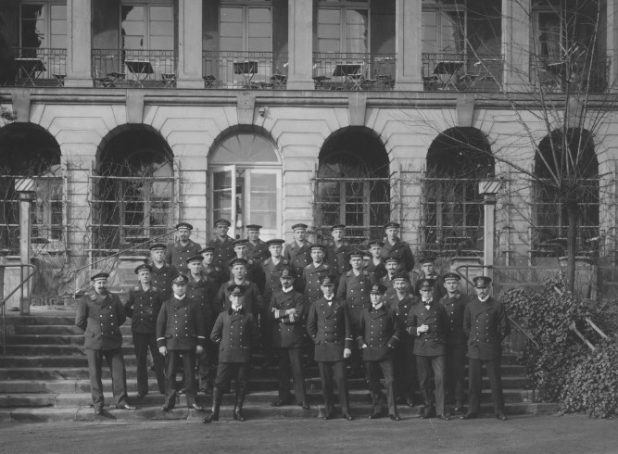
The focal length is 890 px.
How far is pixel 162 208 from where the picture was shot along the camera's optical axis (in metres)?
22.4

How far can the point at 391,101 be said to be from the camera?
22067mm

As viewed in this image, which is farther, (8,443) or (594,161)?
(594,161)

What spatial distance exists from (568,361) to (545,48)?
12.9m

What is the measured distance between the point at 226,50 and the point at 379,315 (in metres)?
12.5

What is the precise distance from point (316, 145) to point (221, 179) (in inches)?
98.8

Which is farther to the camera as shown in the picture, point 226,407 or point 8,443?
point 226,407

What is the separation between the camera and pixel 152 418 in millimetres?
12083

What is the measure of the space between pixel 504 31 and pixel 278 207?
7.01 m

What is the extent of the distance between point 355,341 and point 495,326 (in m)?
1.98

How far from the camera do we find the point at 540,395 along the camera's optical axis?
43.8 feet

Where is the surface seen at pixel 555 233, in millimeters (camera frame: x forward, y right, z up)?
(22478, 6162, -173)

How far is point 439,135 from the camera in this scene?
22.5m

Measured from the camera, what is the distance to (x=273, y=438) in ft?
34.6

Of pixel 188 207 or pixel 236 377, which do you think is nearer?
pixel 236 377

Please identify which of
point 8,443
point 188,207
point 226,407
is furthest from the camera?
point 188,207

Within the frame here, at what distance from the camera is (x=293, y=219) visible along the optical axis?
71.3 feet

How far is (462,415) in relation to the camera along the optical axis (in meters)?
12.5

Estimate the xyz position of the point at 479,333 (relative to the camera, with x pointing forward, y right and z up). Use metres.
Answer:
(12.62, 2.39, -1.49)

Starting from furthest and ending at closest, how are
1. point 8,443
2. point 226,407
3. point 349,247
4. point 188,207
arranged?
1. point 188,207
2. point 349,247
3. point 226,407
4. point 8,443

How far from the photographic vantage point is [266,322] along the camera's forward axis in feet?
42.8

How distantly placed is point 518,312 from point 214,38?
41.8 ft

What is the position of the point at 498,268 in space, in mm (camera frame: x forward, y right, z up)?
(16688, 3511, -766)
